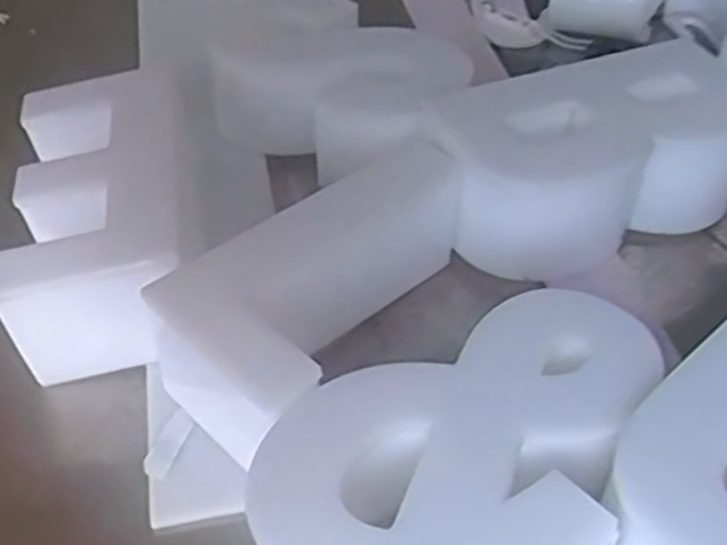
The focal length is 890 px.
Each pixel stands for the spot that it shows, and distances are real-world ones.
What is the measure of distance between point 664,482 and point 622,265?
0.415 feet

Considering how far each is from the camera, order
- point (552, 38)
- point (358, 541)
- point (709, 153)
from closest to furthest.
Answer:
point (358, 541)
point (709, 153)
point (552, 38)

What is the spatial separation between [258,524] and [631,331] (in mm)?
108

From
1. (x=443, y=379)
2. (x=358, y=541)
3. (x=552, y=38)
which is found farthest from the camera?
(x=552, y=38)

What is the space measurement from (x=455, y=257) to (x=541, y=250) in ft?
0.097

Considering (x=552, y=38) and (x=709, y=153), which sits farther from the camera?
(x=552, y=38)

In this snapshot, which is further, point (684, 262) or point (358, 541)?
point (684, 262)

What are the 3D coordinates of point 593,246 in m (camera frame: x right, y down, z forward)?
(0.077, -0.009, 0.304)

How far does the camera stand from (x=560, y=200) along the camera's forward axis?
28.3cm

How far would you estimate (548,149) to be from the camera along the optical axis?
11.64 inches

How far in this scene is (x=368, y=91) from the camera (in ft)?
1.080

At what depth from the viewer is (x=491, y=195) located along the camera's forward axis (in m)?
0.290

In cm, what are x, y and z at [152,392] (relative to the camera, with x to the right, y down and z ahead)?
(-6.4, 3.7, 26.9)

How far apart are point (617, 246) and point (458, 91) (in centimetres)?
7.7

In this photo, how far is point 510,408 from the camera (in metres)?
0.217

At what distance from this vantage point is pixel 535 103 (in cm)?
31.6

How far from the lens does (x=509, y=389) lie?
0.726 ft

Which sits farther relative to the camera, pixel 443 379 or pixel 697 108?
pixel 697 108

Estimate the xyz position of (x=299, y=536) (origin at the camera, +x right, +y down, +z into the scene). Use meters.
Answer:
(-0.014, 0.057, 0.193)

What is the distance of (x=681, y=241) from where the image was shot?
323 mm

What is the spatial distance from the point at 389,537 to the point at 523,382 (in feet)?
0.178

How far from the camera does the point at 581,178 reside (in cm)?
28.0

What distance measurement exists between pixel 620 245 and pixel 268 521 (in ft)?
0.576
